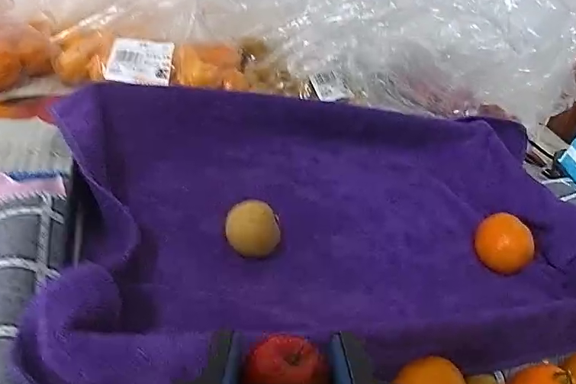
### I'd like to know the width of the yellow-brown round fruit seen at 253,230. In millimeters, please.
28 mm.

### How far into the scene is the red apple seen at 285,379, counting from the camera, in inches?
4.1 in.

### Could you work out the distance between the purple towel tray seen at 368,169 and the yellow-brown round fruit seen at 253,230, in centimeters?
14.4 cm.

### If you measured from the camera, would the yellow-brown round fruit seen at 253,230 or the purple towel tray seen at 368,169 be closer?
The yellow-brown round fruit.

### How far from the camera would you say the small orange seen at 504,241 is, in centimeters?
26.9 cm.

